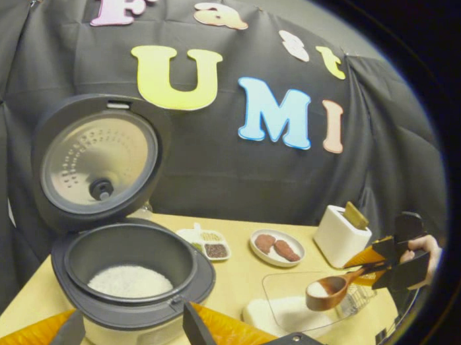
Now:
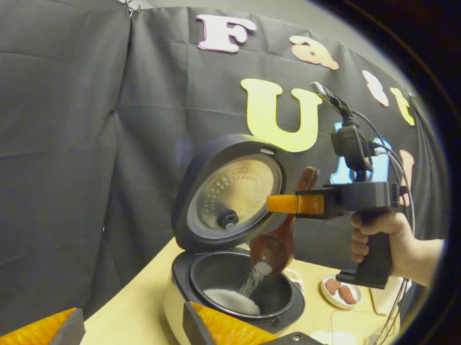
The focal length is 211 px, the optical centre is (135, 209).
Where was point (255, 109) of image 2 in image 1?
[147, 74]
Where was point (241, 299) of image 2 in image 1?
[147, 275]
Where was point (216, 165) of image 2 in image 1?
[55, 130]
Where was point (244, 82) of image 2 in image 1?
[134, 50]
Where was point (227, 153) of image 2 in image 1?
[64, 115]
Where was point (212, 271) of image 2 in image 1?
[95, 249]
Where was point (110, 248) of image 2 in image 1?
[26, 241]
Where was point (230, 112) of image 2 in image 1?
[121, 81]
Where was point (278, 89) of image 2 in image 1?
[172, 52]
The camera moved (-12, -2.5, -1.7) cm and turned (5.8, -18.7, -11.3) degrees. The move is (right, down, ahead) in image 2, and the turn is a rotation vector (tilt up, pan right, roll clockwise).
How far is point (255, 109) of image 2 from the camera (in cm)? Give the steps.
Match in image 1: (147, 74)
Lens distortion: too large to triangulate
Depth ≈ 63.8 cm
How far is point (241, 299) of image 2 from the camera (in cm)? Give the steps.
Match in image 1: (147, 275)
Lens distortion: too large to triangulate
Depth ≈ 39.3 cm
